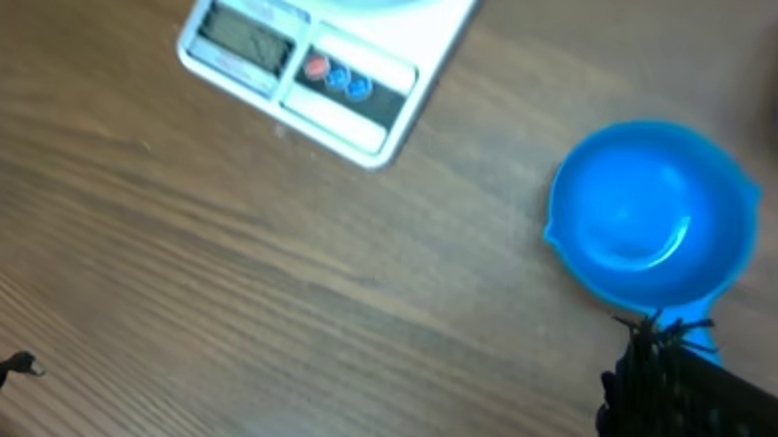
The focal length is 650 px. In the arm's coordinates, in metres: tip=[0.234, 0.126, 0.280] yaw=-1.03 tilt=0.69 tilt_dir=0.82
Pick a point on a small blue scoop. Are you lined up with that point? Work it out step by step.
Small blue scoop: at (652, 213)
Going straight down, the gripper lands at: (418, 303)
Gap right in the image ~ 0.123 m
Gap up in the image ~ 0.047 m
Image right, in the arm's axes = (cos(yaw), sin(yaw)) = (cos(-1.03), sin(-1.03)) = (0.515, -0.857)
Image up, in the arm's axes = (-sin(yaw), cos(yaw)) = (0.857, 0.515)
Move = gap right * image right + gap up * image up = 0.123 * (0.515, -0.857) + 0.047 * (0.857, 0.515) = (0.104, -0.081) m
Goal = tip + move = (0.234, 0.126) + (0.104, -0.081) = (0.338, 0.045) m
Distance to move = sqrt(0.104**2 + (-0.081)**2) = 0.132 m
Lined up (within 0.02 m)? 0.132 >= 0.02, so no
